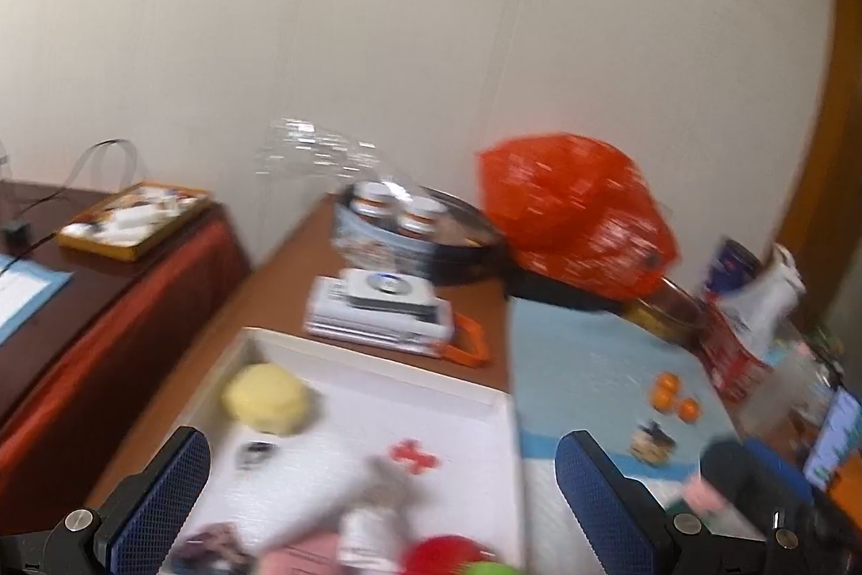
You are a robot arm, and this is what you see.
Prompt: Which has fewer pixel columns between it and the image's right edge: the beige woven ball or the dark scrunchie?
(a) the beige woven ball
(b) the dark scrunchie
Response: a

Prompt: Is the yellow sponge's center x pixel coordinate less than the beige woven ball's?
(a) yes
(b) no
Response: a

Prompt: Adding atmospheric haze in post, where far objects fade toward gray, which of the dark scrunchie or the yellow sponge would fade more toward gray?
(a) the dark scrunchie
(b) the yellow sponge
Response: b

Prompt: Towing the beige woven ball and the dark scrunchie away from the lens together, is the beige woven ball the trailing one?
(a) no
(b) yes
Response: a

Prompt: In a Cartesian frame with y pointing up over the image, would subtracting the y of the dark scrunchie from the y of the yellow sponge give a positive or negative number?
(a) negative
(b) positive
Response: b

Prompt: Counting pixel rows from the top of the image, which of the dark scrunchie or the yellow sponge has the lower row index?
(a) the dark scrunchie
(b) the yellow sponge
Response: b

